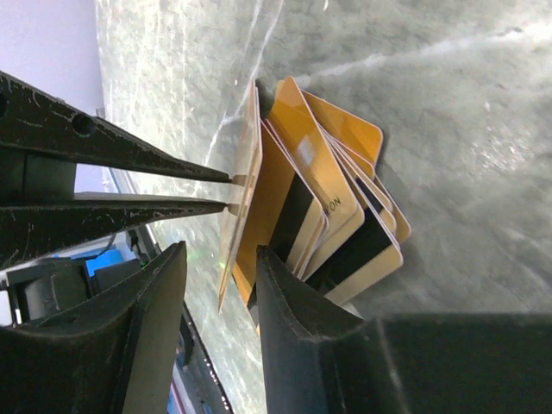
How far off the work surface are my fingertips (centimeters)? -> ~3.4cm.
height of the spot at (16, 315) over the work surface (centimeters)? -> ~14.6cm.
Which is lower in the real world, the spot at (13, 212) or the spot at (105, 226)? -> The spot at (105, 226).
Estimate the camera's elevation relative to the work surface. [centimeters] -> ~8.6cm.
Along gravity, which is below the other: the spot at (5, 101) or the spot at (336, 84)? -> The spot at (336, 84).
